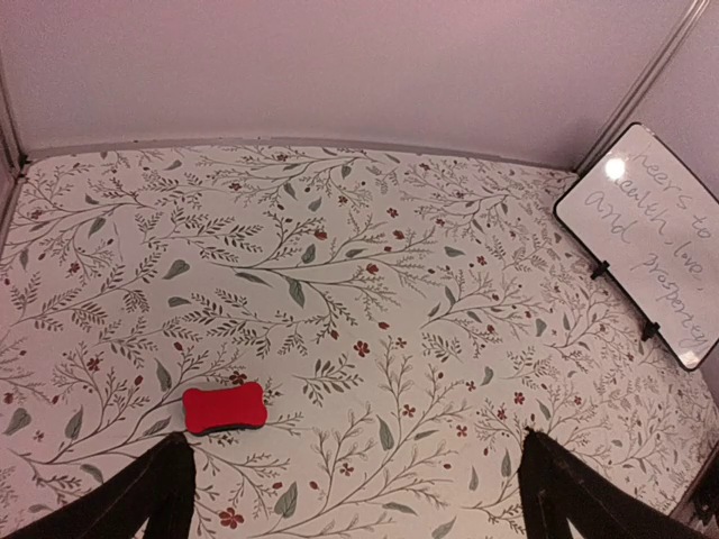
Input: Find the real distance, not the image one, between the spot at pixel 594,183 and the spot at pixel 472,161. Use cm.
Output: It comes to 24.1 centimeters.
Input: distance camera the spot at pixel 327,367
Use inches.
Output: That's 14.1 inches.
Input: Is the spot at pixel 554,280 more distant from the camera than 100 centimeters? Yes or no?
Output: no
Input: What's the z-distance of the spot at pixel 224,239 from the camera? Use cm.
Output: Roughly 41.1 centimeters from the viewpoint.
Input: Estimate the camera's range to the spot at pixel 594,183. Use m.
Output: The spot at pixel 594,183 sits about 0.608 meters away.
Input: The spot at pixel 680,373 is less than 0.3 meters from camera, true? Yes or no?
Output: no
